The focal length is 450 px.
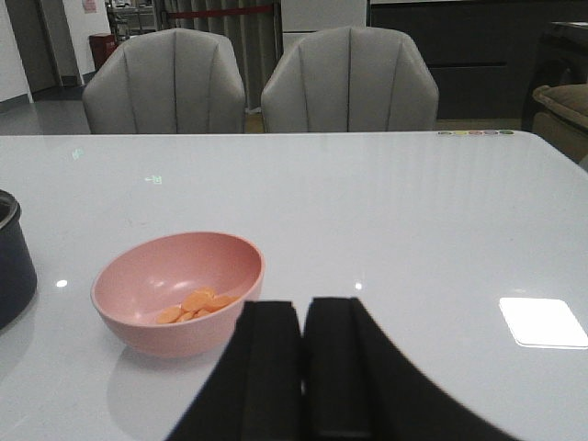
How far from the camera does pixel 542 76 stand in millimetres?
1706

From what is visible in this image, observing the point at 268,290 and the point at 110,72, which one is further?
the point at 110,72

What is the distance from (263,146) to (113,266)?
0.50m

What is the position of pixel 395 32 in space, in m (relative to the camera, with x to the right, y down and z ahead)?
(0.275, -0.469, 1.208)

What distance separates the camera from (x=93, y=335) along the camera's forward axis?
39.0cm

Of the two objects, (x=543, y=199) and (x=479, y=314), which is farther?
(x=543, y=199)

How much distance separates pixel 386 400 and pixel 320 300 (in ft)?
0.11

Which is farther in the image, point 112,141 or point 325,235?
point 112,141

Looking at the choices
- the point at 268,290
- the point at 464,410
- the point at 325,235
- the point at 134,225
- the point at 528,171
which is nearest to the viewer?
the point at 464,410

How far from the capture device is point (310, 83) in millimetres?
1225

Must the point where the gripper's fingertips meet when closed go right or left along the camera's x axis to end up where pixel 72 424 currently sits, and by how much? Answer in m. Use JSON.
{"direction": "left", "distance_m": 0.152}

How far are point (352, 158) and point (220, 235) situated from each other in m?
0.39

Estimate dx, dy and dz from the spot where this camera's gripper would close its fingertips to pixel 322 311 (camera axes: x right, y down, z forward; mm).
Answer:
(4, -9, -16)

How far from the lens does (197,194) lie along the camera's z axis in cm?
65.6

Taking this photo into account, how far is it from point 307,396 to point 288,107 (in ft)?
3.82

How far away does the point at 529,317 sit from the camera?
1.265 ft

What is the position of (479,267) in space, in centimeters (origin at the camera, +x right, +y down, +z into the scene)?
(18.8, 5.8, 45.5)

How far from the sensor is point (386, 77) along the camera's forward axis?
3.904 feet

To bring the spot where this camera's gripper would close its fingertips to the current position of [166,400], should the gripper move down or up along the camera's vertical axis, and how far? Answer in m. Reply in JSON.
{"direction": "down", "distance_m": 0.104}

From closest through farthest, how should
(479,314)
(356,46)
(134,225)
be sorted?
(479,314), (134,225), (356,46)

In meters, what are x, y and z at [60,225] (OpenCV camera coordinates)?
(-0.296, 0.021, 0.583)

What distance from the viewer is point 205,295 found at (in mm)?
408

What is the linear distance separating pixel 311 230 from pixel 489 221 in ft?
0.69

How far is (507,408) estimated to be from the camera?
30.5cm

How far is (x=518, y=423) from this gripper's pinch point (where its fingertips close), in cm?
25.2

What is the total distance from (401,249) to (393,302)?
95 mm

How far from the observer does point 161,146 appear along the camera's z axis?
86.9 cm
